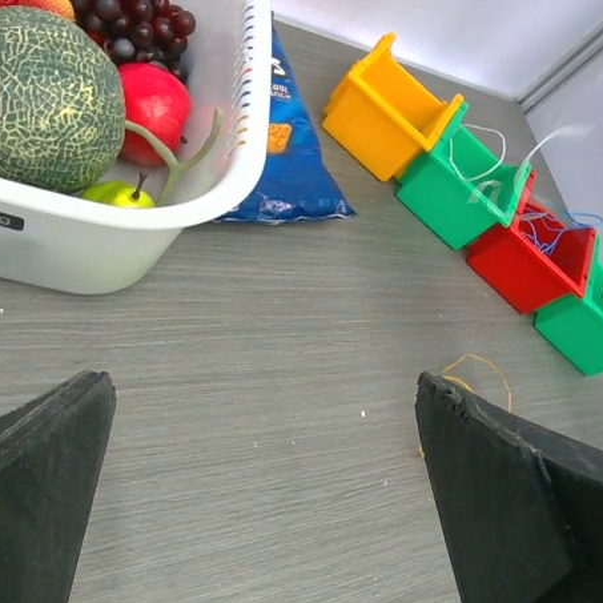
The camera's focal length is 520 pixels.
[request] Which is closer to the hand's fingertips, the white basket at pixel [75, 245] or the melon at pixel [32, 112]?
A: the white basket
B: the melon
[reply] A
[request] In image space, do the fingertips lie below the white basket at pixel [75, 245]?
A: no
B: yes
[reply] B
